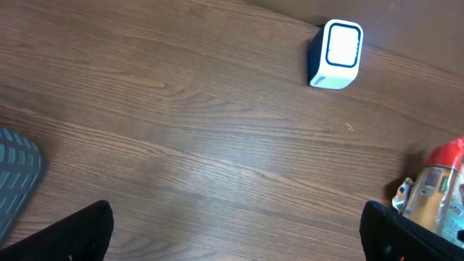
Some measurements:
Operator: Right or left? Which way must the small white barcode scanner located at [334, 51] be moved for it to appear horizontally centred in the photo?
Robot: Left
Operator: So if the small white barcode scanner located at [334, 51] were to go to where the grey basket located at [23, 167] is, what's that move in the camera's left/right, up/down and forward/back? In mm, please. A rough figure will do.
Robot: Left 505 mm / down 213 mm / back 145 mm
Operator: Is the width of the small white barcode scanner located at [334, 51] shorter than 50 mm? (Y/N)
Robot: N
